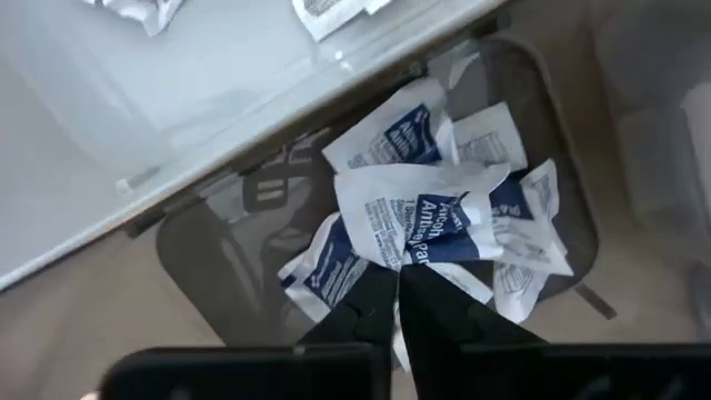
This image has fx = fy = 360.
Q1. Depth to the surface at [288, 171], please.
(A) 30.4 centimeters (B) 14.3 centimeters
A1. (B)

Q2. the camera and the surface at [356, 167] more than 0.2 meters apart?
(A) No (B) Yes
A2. (A)

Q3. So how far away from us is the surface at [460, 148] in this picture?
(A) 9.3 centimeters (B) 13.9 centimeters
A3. (B)

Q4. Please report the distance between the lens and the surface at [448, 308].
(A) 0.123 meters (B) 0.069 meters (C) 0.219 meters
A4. (B)

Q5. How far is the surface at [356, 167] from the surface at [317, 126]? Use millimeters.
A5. 22 millimeters

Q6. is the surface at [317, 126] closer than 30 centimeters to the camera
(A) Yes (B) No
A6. (A)

